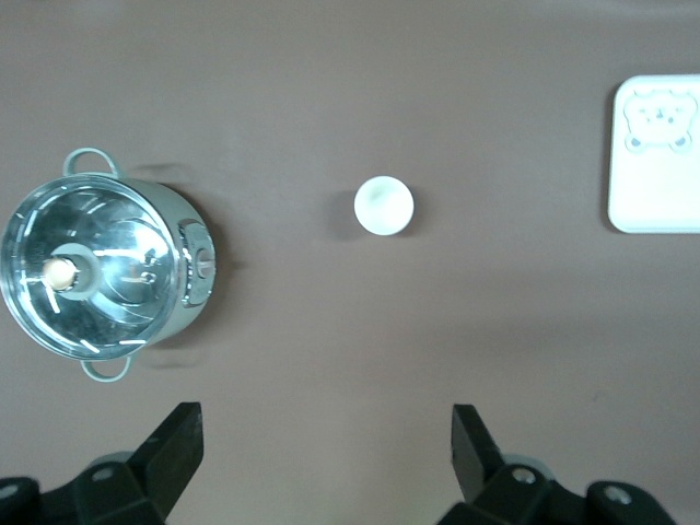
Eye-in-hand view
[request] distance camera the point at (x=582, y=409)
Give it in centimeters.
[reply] about 65.5cm
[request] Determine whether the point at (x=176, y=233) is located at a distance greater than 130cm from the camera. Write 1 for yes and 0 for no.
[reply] 0
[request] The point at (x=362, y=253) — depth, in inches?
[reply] about 25.6in
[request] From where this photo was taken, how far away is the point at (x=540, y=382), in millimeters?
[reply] about 654mm
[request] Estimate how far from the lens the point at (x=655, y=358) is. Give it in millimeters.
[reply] about 641mm
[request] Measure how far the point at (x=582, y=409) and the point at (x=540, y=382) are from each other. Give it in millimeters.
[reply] about 79mm
